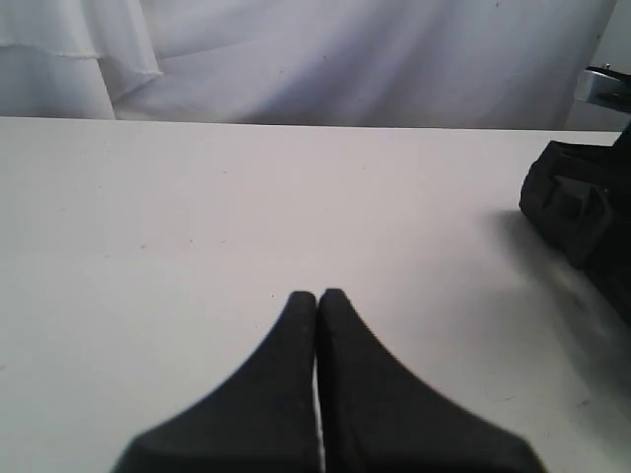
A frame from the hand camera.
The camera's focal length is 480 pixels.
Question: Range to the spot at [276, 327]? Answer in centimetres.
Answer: 9.6

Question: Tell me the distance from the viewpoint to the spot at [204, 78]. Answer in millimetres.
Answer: 834

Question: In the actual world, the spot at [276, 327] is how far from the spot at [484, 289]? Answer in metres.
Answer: 0.349

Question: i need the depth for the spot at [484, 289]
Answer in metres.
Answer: 0.408

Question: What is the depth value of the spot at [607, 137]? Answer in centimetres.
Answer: 68.7

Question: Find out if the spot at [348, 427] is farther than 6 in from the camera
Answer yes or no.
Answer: no

